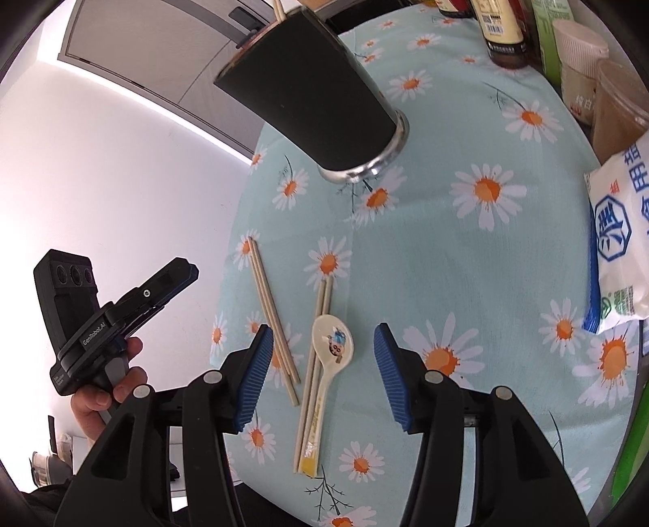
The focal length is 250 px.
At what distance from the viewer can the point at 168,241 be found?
1.219m

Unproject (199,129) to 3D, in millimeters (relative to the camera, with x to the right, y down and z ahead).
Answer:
(-802, -918, 1299)

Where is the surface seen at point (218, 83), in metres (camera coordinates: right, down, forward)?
(-0.082, -0.147, 0.144)

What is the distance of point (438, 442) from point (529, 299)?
127 mm

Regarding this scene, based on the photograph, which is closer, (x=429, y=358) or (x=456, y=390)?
(x=456, y=390)

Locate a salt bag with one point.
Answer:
(621, 243)

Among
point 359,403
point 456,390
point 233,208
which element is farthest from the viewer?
point 233,208

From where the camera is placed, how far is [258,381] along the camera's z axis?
90mm

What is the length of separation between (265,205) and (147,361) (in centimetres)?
127.5

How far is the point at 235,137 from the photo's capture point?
1.423 m

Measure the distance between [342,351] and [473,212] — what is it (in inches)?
5.85

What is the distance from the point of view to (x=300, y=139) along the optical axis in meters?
0.207

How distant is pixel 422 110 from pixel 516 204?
14.6 cm

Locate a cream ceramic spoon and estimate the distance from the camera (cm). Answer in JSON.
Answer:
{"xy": [331, 357], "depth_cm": 19.6}

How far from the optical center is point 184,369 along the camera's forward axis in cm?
120.8

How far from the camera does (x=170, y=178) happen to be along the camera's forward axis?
1.216m

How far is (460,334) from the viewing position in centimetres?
14.2

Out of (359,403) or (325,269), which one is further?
(325,269)

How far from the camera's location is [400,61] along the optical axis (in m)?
0.253
